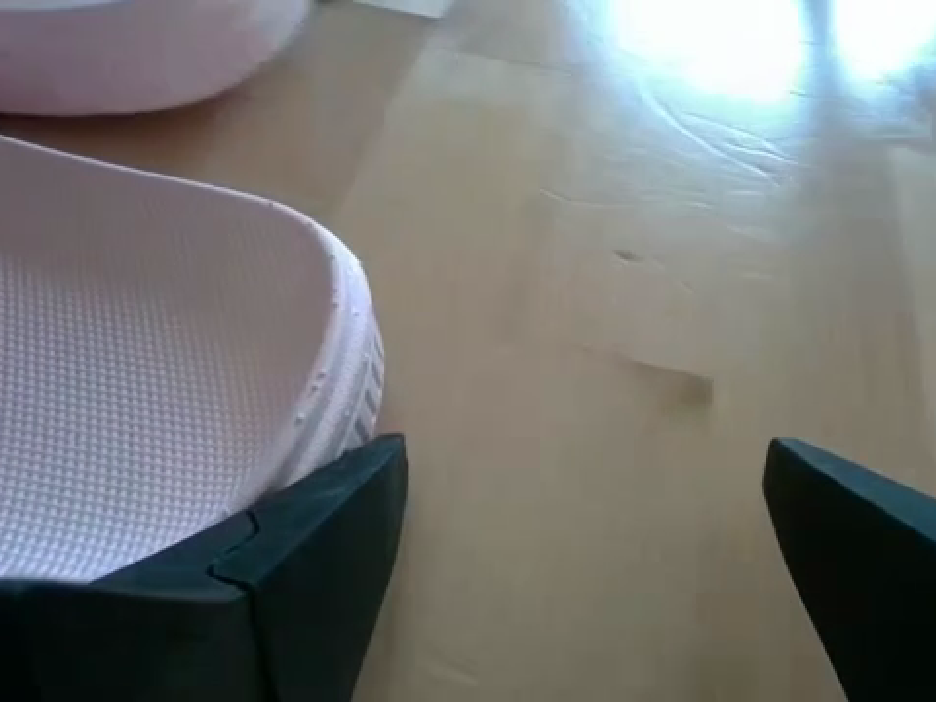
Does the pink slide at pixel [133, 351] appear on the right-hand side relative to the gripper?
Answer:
No.
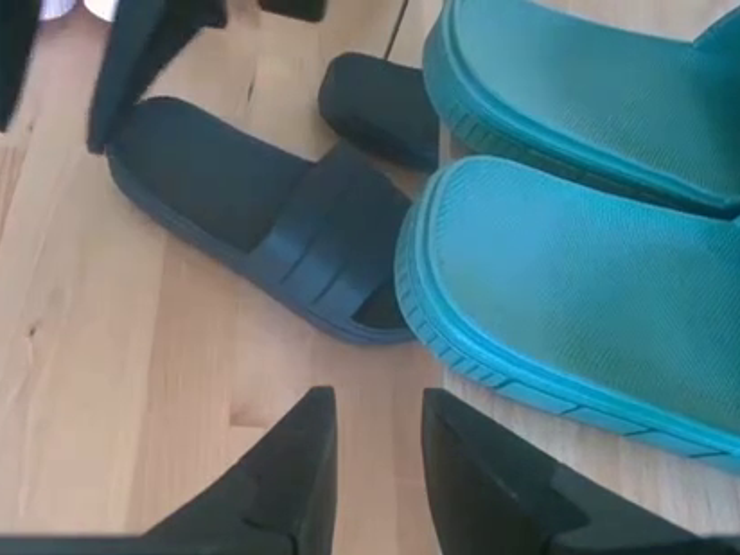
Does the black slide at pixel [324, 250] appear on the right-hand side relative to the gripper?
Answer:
No.
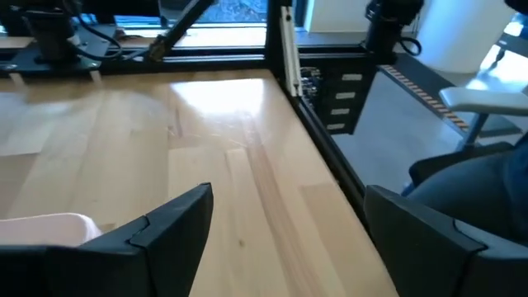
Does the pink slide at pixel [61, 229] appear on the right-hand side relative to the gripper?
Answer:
No.
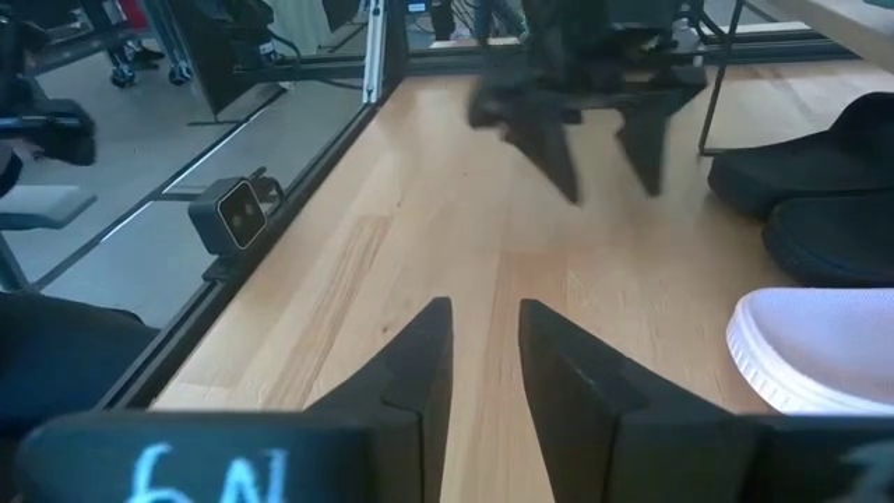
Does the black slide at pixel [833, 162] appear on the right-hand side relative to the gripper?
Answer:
Yes.
